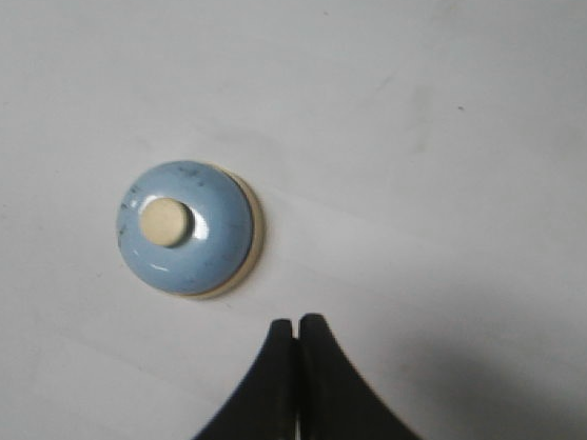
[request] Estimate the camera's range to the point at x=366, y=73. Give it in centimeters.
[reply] Approximately 25.0 cm.
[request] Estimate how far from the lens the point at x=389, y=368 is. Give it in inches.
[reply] I'd estimate 9.1 in.
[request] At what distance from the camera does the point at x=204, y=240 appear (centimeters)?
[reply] 21.6 cm or so.
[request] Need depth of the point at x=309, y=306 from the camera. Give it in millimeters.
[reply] Estimated at 240 mm.
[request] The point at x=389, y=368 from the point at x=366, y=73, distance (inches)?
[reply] It's about 5.5 in.
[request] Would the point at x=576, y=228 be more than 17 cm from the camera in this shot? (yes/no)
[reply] yes
